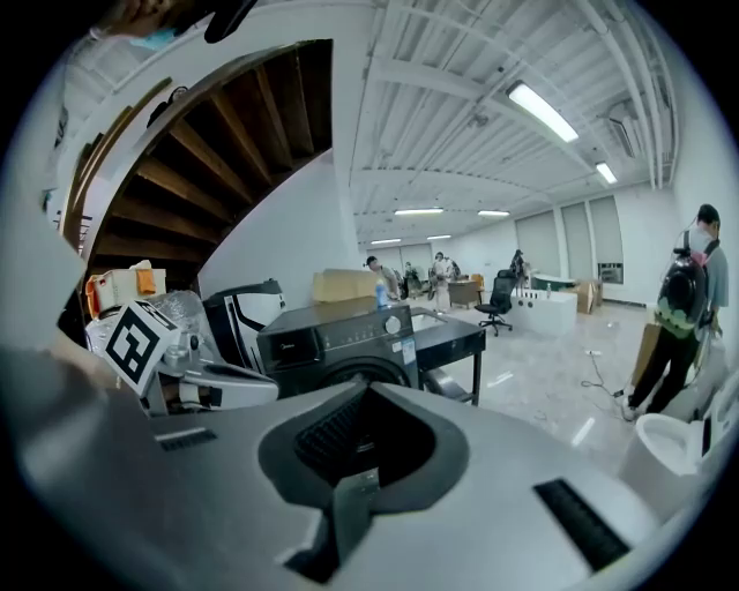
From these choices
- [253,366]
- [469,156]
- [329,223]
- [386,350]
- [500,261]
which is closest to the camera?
[386,350]

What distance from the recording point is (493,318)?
269.8 cm

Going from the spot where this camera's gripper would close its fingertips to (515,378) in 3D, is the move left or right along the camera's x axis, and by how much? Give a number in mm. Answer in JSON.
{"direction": "right", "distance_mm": 1541}

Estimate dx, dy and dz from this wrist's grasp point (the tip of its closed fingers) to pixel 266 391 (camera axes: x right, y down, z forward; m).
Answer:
(-0.112, 0.053, 0.056)

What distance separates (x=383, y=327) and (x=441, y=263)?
13.375 ft

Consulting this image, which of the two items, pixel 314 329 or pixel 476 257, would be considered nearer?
pixel 314 329

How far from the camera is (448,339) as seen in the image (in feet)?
3.033

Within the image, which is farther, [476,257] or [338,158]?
[476,257]

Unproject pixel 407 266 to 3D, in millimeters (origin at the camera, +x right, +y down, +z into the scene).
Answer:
(1031, -923, 5111)

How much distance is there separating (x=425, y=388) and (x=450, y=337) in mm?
548

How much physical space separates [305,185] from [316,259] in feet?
2.587

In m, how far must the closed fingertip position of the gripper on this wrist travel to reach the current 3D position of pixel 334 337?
0.498

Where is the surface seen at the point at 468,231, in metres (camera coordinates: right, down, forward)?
(3.082, -2.114, 5.023)

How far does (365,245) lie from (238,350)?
440.4cm

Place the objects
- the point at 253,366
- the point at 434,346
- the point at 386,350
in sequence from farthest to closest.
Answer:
the point at 253,366, the point at 434,346, the point at 386,350

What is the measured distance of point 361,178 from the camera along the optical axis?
222.4 centimetres

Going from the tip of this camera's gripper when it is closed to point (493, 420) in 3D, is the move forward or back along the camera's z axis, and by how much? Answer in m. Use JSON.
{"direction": "back", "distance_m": 0.054}

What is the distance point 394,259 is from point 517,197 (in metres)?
3.676

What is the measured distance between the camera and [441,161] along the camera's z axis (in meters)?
2.081

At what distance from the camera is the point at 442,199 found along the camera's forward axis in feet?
11.218

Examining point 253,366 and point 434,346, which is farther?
point 253,366

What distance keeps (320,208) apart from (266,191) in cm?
59.6

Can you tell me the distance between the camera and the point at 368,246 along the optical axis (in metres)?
4.949

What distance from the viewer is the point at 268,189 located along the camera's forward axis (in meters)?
1.434

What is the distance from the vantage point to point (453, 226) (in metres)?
4.871

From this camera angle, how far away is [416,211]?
3.361m

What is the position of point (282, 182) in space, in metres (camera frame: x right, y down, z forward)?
(-0.902, -1.141, 1.449)
